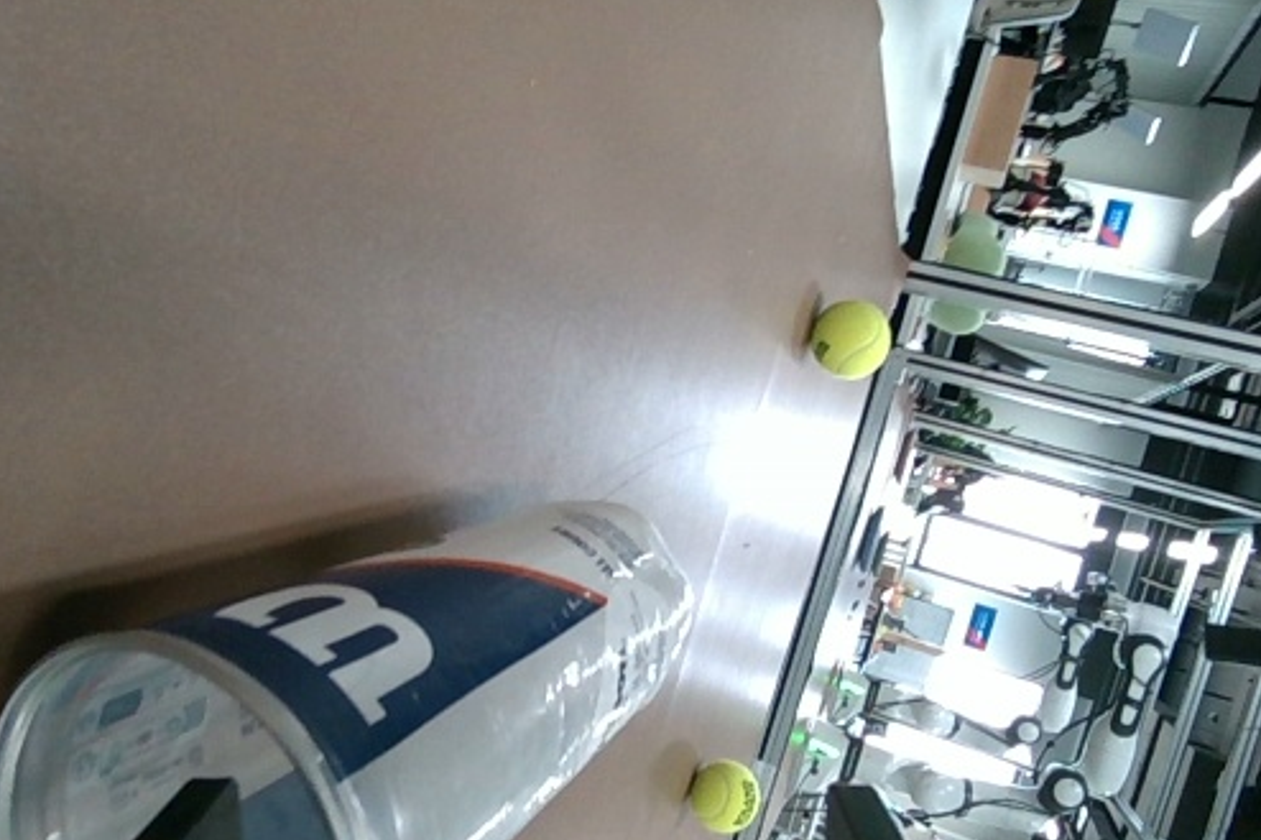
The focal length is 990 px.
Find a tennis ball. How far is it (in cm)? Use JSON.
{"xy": [851, 340], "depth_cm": 84.5}
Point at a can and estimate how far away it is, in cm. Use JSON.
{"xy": [396, 708], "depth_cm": 17.9}
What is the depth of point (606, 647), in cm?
25.2
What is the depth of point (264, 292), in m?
0.200
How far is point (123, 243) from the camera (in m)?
0.164
